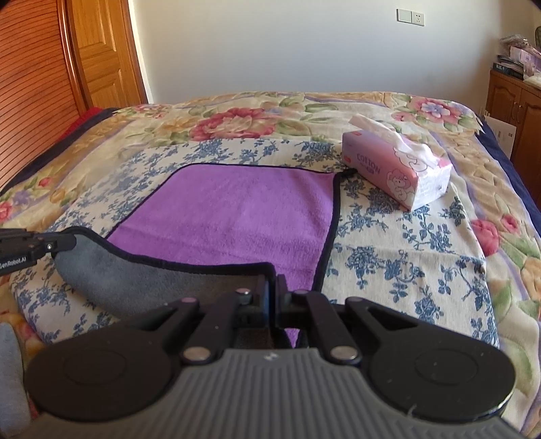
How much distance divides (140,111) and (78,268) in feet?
2.995

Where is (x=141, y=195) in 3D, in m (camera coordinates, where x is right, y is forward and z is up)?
(-0.220, 0.382, 0.043)

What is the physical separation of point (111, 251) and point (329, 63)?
154.8 cm

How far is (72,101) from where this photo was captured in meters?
0.702

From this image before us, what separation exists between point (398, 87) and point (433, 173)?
136.8cm

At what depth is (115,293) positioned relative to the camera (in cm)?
17.9

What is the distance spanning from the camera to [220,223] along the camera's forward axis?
0.979 feet

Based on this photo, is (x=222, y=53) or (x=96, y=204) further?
(x=222, y=53)

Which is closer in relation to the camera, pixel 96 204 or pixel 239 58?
pixel 96 204

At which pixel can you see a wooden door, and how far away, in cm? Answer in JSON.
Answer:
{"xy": [98, 51], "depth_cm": 109.0}

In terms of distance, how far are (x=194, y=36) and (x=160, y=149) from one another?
4.532 feet

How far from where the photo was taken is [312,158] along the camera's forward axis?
42.4 centimetres

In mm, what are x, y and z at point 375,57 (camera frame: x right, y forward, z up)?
(621, 1165, 980)

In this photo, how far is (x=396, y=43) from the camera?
3.479 feet

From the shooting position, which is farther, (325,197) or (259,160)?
(259,160)

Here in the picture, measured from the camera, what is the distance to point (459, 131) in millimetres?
541

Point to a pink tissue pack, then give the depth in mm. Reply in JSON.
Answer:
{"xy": [396, 169], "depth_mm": 283}

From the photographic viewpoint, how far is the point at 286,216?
0.972ft

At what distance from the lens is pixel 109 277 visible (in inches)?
7.36
